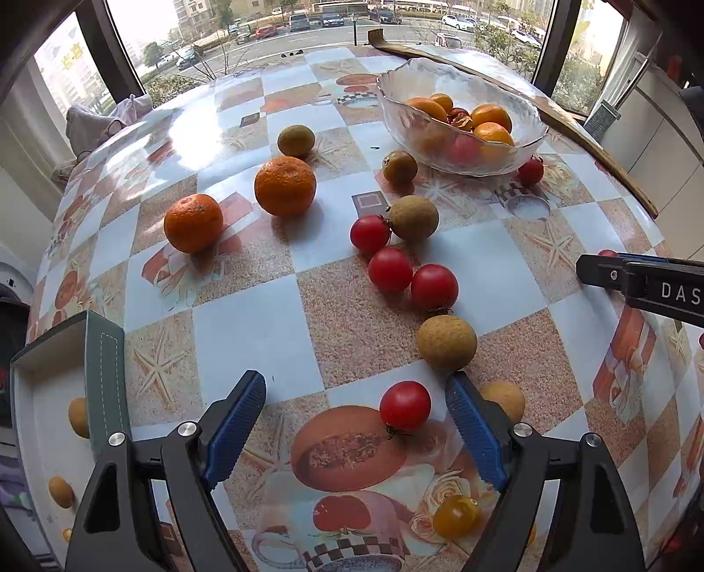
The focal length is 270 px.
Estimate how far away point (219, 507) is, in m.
0.10
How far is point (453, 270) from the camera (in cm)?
14.0
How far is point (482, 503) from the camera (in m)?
0.09
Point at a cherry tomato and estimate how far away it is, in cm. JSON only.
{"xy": [405, 406], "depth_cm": 9.9}
